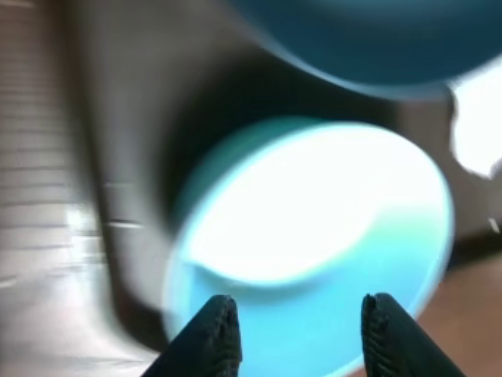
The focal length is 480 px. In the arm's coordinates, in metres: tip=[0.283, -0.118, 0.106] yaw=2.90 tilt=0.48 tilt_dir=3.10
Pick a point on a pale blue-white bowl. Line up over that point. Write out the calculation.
Pale blue-white bowl: at (316, 209)
Where the gripper would land: (170, 141)
Offset right in the picture ≈ 0.064 m
Offset up in the picture ≈ -0.044 m
Picture right, in the arm's axes = (cos(yaw), sin(yaw)) = (cos(2.90), sin(2.90)) = (-0.971, 0.239)
Picture up, in the arm's axes = (-sin(yaw), cos(yaw)) = (-0.239, -0.971)
Move = offset right × picture right + offset up × picture up = 0.064 × (-0.971, 0.239) + (-0.044) × (-0.239, -0.971) = (-0.052, 0.058) m
New position = tip + move = (0.283, -0.118) + (-0.052, 0.058) = (0.231, -0.060) m
Length of the move = √((-0.052)² + 0.058²) = 0.078 m
Lined up before moving (within 0.02 m)? 0.078 ≥ 0.02, so no
